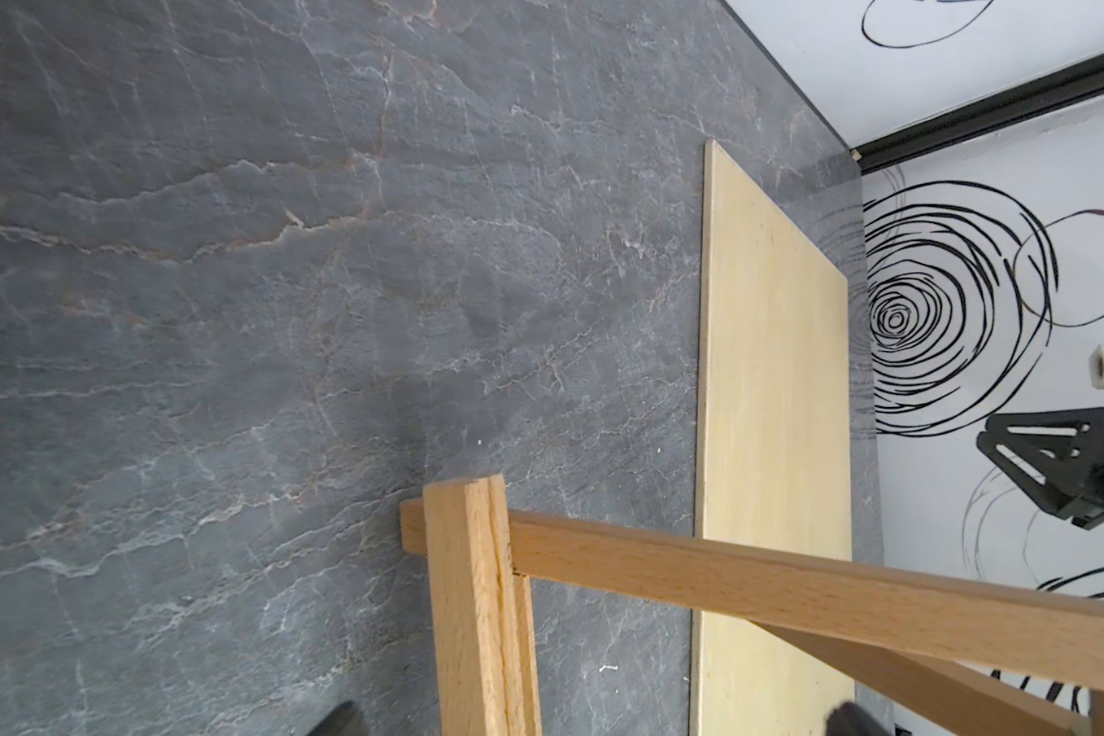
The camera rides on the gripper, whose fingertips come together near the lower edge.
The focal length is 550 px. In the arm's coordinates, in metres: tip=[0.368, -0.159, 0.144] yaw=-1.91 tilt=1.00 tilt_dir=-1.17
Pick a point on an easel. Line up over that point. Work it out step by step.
Easel: pixel (890, 624)
Spot straight below the gripper: (295, 608)
Offset right in the picture: about 0.102 m
Offset up in the picture: about 0.001 m
Picture right, in the arm's axes = (cos(yaw), sin(yaw)) = (cos(-1.91), sin(-1.91)) = (-0.333, -0.943)
Picture up, in the arm's axes = (-sin(yaw), cos(yaw)) = (0.943, -0.333)
Move = offset right * picture right + offset up * picture up = 0.102 * (-0.333, -0.943) + 0.001 * (0.943, -0.333) = (-0.033, -0.097) m
Goal = tip + move = (0.368, -0.159) + (-0.033, -0.097) = (0.335, -0.256) m
Distance to move = sqrt((-0.033)^2 + (-0.097)^2) = 0.102 m
Already lined up (within 0.02 m)? 0.102 >= 0.02, so no
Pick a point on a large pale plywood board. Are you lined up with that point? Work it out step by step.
Large pale plywood board: pixel (776, 295)
Spot straight below the gripper: (295, 608)
Offset right in the picture: about 0.377 m
Offset up in the picture: about 0.194 m
Picture right, in the arm's axes = (cos(yaw), sin(yaw)) = (cos(-1.91), sin(-1.91)) = (-0.333, -0.943)
Picture up, in the arm's axes = (-sin(yaw), cos(yaw)) = (0.943, -0.333)
Move = offset right * picture right + offset up * picture up = 0.377 * (-0.333, -0.943) + 0.194 * (0.943, -0.333) = (0.057, -0.420) m
Goal = tip + move = (0.368, -0.159) + (0.057, -0.420) = (0.425, -0.579) m
Distance to move = sqrt(0.057^2 + (-0.420)^2) = 0.424 m
Lined up (within 0.02 m)? 0.424 >= 0.02, so no
